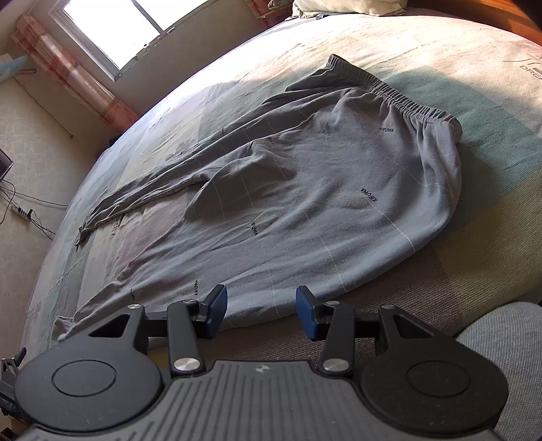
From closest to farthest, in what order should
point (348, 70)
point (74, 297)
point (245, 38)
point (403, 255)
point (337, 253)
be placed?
point (403, 255) → point (337, 253) → point (348, 70) → point (74, 297) → point (245, 38)

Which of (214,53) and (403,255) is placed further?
(214,53)

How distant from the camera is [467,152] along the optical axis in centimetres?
15.9

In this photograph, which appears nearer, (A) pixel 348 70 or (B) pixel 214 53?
(A) pixel 348 70

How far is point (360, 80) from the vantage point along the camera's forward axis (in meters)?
0.266

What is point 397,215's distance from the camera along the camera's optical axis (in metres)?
0.177

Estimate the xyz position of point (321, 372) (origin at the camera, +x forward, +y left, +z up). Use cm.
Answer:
(5.5, -1.5, -3.5)

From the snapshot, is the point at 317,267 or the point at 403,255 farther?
the point at 317,267

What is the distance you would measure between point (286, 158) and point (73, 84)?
2.902m

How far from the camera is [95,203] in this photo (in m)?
0.737

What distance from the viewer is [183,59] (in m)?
1.973

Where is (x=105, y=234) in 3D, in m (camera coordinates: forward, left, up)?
(0.505, 0.367, -0.002)

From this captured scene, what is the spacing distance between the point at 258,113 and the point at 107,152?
165.1 centimetres

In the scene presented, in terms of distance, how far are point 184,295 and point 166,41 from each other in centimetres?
264.2

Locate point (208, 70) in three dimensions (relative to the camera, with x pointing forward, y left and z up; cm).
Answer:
(108.9, 28.5, 84.6)

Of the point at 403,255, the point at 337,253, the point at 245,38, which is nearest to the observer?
the point at 403,255

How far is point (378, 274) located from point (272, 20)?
93.01 inches

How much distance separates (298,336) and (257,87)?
1.653ft

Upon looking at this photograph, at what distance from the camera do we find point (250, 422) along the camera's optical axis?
1.54 inches

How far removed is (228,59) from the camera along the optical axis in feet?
3.145

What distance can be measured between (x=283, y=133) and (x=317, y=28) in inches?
25.36

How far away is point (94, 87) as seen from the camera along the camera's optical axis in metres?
1.847

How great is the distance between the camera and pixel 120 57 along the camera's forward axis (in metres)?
1.897
